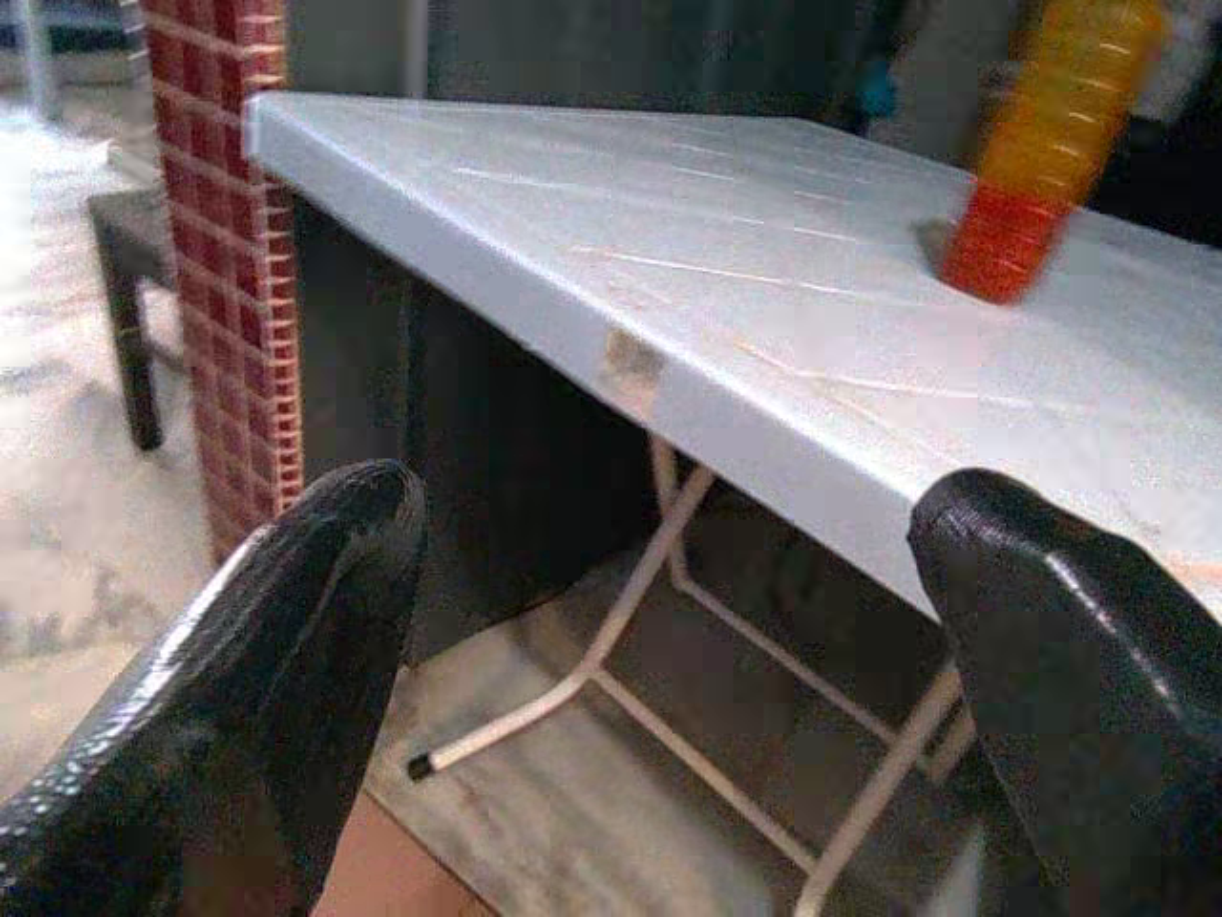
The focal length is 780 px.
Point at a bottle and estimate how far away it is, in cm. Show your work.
Pixel: (1049, 144)
Opposite edges: (992, 115), (1104, 165)
Apparent span = √((1104 - 992)² + (165 - 115)²) = 123 px
True span ≈ 6.4 cm
Distance from the camera = focal length · true span / apparent span = 780 · 6.4 / 123 = 40.6 cm
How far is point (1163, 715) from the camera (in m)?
0.061
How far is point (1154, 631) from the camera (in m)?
0.065
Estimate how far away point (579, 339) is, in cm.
35.2
